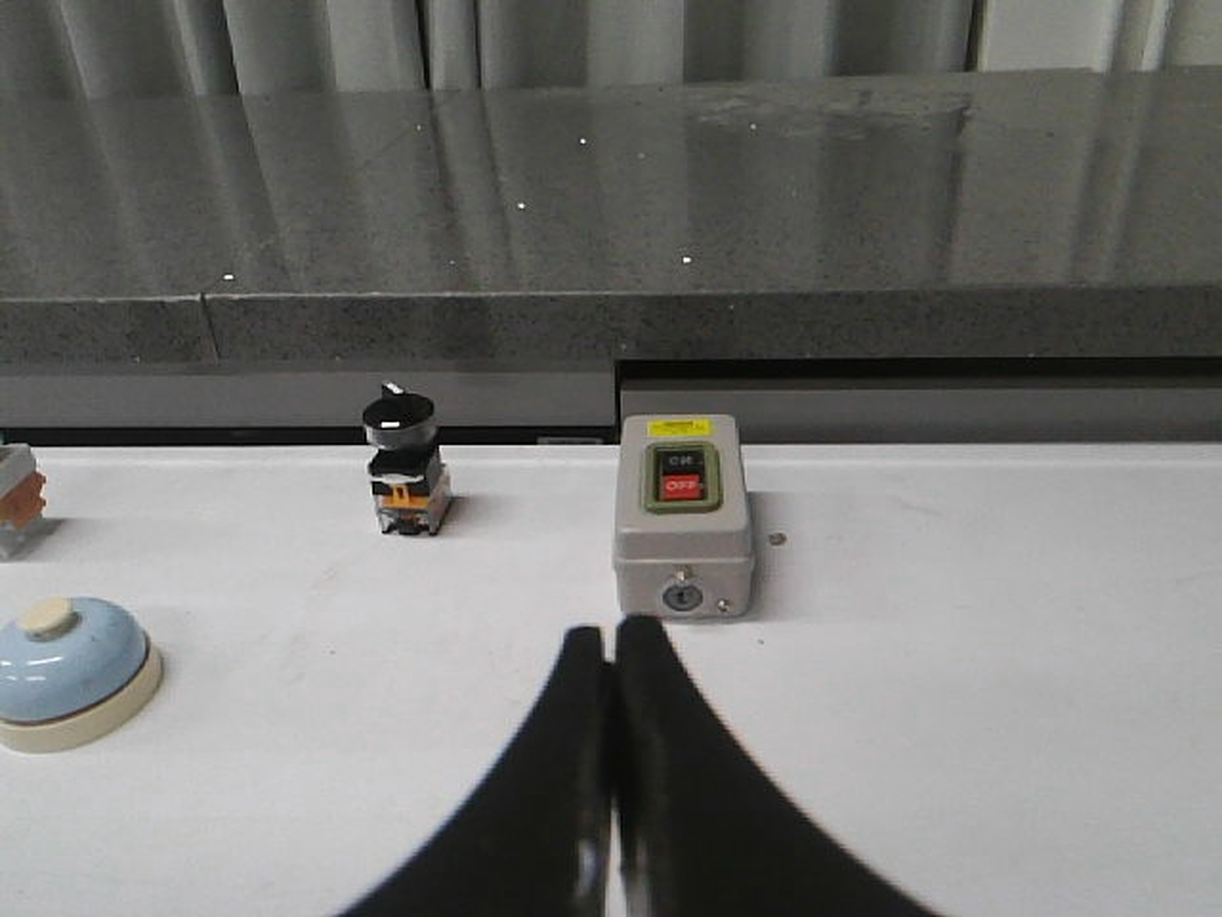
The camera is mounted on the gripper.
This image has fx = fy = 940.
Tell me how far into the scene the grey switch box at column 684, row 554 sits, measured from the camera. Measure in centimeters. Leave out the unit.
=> 39.0
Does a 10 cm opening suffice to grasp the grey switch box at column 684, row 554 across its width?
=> yes
